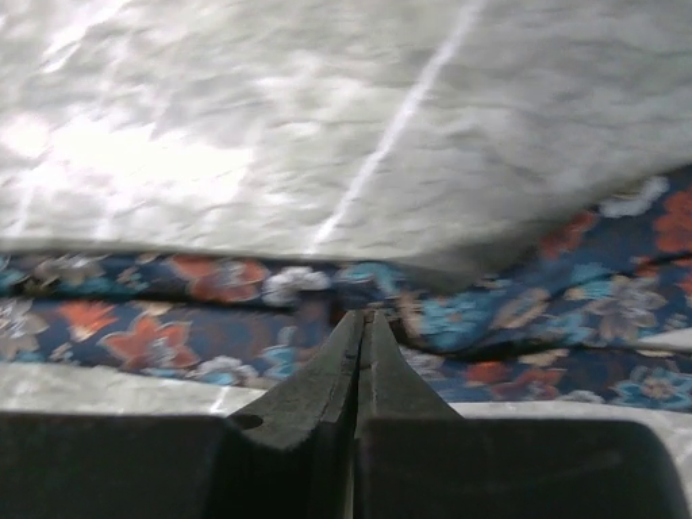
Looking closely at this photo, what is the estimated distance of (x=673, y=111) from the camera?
19.0 centimetres

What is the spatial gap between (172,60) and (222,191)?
1.93 inches

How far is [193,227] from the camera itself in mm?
215

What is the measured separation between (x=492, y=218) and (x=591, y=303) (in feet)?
0.191

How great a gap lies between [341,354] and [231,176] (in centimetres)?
11.6

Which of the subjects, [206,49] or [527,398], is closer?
[206,49]

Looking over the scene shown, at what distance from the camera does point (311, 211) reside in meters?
0.211

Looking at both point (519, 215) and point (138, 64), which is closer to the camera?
point (138, 64)

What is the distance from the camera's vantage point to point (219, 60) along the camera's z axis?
0.610 ft

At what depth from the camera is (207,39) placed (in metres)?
0.183

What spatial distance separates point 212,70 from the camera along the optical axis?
18.8cm

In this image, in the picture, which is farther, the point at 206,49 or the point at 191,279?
the point at 191,279

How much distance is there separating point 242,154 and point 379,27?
0.067m

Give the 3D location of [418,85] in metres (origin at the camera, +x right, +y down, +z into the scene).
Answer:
(0.026, -0.062, 0.188)

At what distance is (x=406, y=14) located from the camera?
0.583 ft

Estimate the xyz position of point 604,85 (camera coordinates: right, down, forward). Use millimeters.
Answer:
(94, -63, 186)

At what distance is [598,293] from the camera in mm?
217

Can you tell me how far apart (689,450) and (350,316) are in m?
0.238

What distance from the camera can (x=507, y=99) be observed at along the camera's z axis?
0.189 metres

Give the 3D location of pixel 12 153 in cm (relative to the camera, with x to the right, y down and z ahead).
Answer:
(-12.2, -3.9, 20.3)

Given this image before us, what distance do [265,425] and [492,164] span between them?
15.5cm
